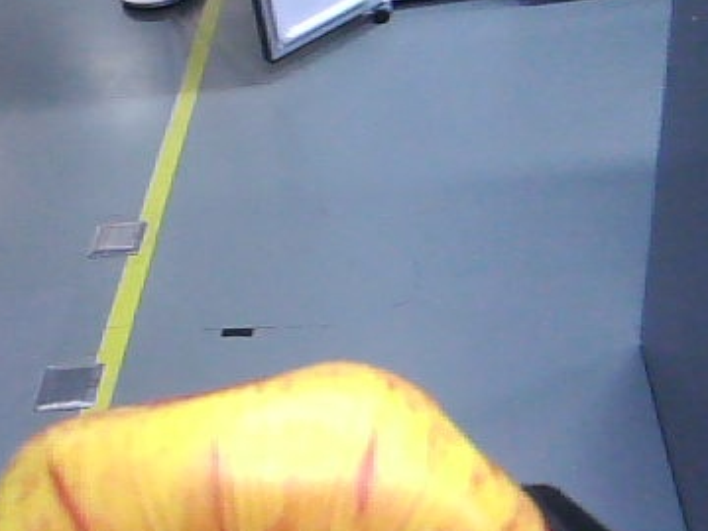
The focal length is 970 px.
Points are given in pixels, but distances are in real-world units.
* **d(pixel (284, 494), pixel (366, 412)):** 0.01 metres
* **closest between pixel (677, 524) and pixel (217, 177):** Pixel (677, 524)
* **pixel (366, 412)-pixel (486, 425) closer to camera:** Pixel (366, 412)
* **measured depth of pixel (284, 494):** 0.09 metres
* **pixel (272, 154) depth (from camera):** 2.29 metres
